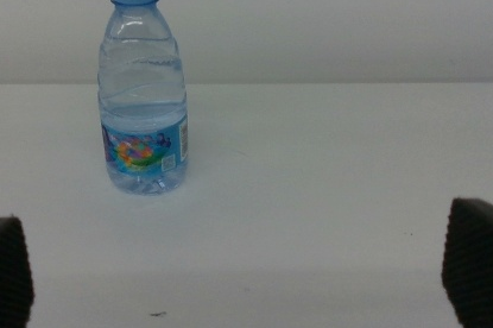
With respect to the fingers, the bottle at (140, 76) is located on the left.
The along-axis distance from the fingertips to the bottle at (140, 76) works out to 25 cm.
